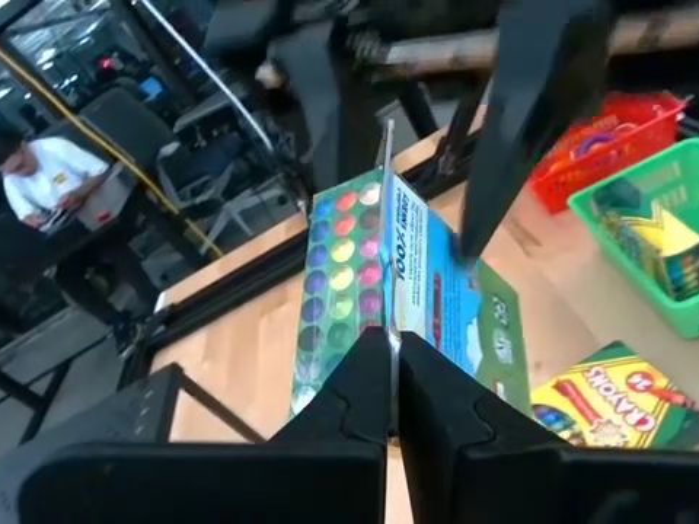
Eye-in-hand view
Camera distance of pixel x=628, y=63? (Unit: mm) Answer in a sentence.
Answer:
The photo places pixel x=628, y=63 at a depth of 145 mm.
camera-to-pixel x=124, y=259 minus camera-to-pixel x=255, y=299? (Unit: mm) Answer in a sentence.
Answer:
Relative to pixel x=255, y=299, pixel x=124, y=259 is further back by 1807 mm.
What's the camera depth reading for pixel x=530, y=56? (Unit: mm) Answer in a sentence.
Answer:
The depth of pixel x=530, y=56 is 132 mm.
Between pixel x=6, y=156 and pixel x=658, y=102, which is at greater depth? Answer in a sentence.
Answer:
Of pixel x=6, y=156 and pixel x=658, y=102, the one farther from the camera is pixel x=6, y=156.
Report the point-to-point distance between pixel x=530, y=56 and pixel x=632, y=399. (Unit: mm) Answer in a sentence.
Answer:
The segment joining pixel x=530, y=56 and pixel x=632, y=399 has a length of 267 mm.
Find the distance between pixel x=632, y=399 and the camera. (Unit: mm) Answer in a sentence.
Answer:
The range from the camera to pixel x=632, y=399 is 309 mm.
